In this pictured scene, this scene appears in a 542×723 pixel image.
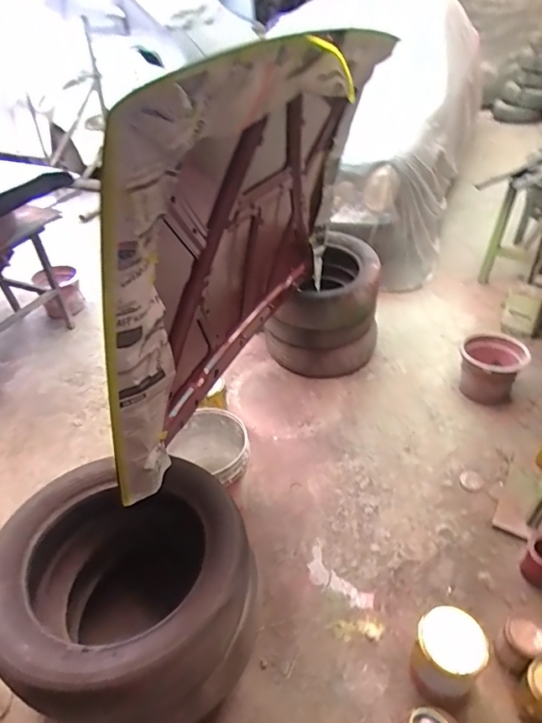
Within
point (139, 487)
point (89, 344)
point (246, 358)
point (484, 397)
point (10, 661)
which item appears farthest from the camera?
point (89, 344)

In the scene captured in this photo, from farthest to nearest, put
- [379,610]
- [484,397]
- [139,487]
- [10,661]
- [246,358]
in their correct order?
1. [246,358]
2. [484,397]
3. [379,610]
4. [139,487]
5. [10,661]

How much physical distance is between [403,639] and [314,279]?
54.58 inches

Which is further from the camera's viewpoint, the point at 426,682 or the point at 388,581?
the point at 388,581

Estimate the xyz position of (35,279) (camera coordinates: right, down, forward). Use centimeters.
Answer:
(-125.9, -43.7, 252.7)

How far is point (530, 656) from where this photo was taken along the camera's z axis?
123.6 cm

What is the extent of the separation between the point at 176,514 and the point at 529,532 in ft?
3.90

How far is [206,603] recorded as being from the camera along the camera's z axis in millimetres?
925

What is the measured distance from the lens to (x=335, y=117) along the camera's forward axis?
1535 mm

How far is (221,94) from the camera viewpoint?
685 millimetres

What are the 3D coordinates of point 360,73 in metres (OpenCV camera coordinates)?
(0.264, -0.853, 1.398)

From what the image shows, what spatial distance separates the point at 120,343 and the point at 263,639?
104.3cm

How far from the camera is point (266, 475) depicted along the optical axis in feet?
6.14

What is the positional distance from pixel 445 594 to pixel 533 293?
168.2 centimetres

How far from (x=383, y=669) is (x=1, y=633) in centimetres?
100.9

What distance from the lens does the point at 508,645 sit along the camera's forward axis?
1283 millimetres

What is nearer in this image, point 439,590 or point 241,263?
point 241,263

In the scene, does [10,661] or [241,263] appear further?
[241,263]

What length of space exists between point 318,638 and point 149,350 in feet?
3.44

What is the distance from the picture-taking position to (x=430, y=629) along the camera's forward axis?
1203mm

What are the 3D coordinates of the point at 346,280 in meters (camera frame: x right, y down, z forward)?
(0.349, -0.376, 2.195)

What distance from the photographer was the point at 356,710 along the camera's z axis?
1.23 m

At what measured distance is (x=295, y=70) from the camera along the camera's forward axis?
878 mm
